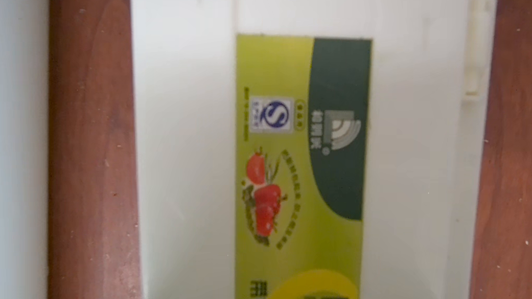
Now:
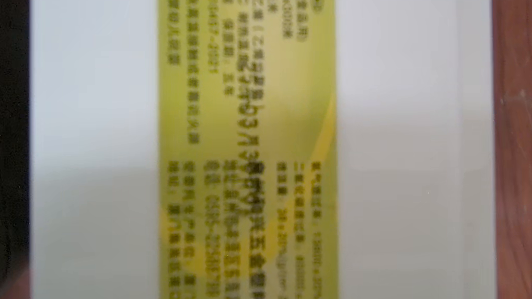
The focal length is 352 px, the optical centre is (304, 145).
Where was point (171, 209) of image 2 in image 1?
out of view
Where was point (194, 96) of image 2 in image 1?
out of view
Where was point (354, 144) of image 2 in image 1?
out of view
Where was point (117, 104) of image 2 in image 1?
out of view
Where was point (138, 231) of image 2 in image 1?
out of view
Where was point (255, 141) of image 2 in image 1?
out of view
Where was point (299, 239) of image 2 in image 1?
out of view
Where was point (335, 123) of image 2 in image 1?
out of view
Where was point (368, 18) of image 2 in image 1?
out of view
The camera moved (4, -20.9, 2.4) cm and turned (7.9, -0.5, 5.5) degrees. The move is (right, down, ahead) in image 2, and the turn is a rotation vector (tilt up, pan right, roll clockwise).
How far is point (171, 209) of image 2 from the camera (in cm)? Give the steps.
Match in image 1: out of view, so can't triangulate
Estimated depth: about 6.2 cm
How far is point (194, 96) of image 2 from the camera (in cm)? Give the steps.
Match in image 1: out of view, so can't triangulate
Estimated depth: about 6.2 cm
